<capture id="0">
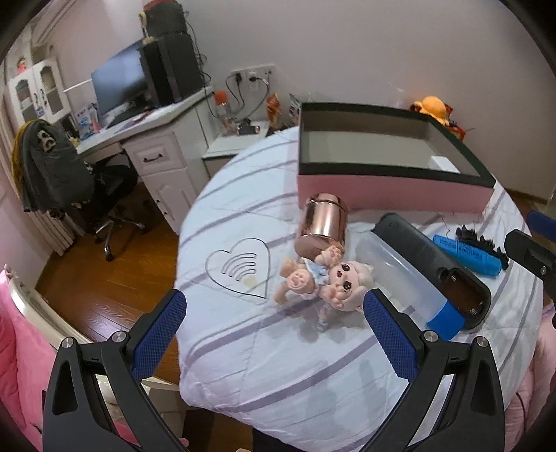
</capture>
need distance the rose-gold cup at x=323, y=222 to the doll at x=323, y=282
2.1 inches

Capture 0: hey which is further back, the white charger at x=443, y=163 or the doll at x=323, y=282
I think the white charger.

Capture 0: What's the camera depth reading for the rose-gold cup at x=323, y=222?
It's about 7.0 inches away.

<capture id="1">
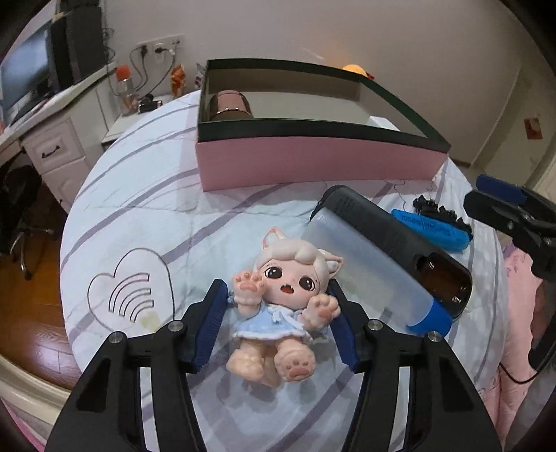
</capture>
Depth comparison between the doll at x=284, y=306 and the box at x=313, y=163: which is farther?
The farther one is the box.

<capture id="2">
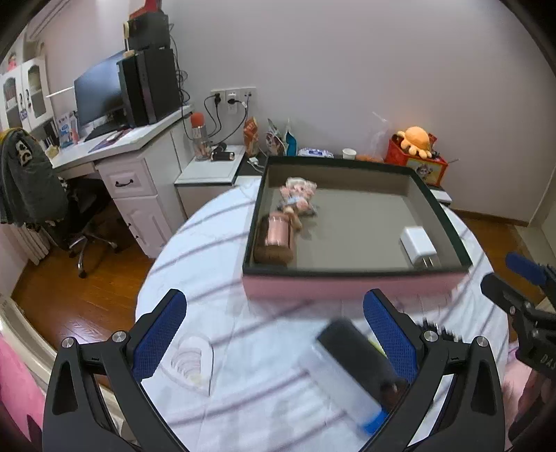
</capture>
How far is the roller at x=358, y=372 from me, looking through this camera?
Depth: 6.0 inches.

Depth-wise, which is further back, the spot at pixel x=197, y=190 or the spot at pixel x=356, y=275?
I'd go with the spot at pixel x=197, y=190.

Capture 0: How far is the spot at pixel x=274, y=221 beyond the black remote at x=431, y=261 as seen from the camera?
Approximately 3.1 inches.

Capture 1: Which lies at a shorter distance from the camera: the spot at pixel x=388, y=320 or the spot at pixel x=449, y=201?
Should be the spot at pixel x=388, y=320.

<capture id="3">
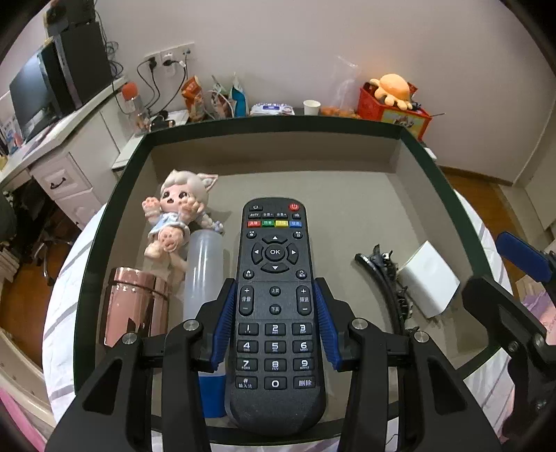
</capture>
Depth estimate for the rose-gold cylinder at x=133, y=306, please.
About 4.0 inches.

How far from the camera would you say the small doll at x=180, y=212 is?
I'd say 5.3 inches.

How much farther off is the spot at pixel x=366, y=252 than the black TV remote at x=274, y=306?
I'd say 2.5 inches.

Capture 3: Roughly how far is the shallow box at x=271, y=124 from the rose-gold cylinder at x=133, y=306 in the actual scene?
I get 7.4 inches.

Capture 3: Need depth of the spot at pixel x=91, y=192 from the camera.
22.7 inches or so.

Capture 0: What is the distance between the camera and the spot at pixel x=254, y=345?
Depth: 5.9 inches.

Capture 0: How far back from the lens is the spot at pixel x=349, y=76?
Maybe 35.2 inches.

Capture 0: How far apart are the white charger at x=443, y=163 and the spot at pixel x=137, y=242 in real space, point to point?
I'd say 63.4 inches.

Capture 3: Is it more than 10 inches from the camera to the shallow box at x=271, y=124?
no

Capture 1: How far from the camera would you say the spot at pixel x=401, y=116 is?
Roughly 9.8 inches.

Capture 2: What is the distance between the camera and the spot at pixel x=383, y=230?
I'd say 11.8 inches.

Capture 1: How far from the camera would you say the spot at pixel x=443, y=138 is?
Maybe 7.4 inches.

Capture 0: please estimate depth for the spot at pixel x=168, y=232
Maybe 50.9 inches.

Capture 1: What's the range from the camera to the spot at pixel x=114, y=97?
26.5 inches or so.

